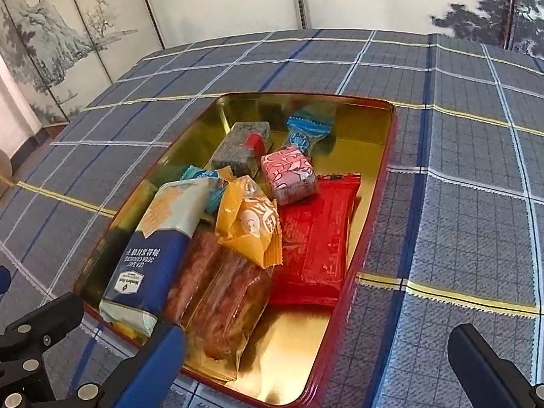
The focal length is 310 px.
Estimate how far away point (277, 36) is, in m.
0.521
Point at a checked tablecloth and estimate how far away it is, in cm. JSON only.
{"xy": [492, 246], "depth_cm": 20.4}
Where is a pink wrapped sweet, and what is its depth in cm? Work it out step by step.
Pixel: (292, 172)
Edges: (267, 185), (311, 165)
Apparent size = sqrt((311 - 267)^2 + (185 - 165)^2) = 48 px
Physical size: about 3.4 cm
Depth = focal length * physical size / apparent size = 310 * 3.4 / 48 = 22.0 cm
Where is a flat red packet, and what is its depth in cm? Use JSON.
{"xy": [320, 241], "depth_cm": 20.6}
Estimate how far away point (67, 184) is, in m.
0.330
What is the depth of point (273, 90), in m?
0.372
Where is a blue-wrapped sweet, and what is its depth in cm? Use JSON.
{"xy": [307, 132], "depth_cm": 27.4}
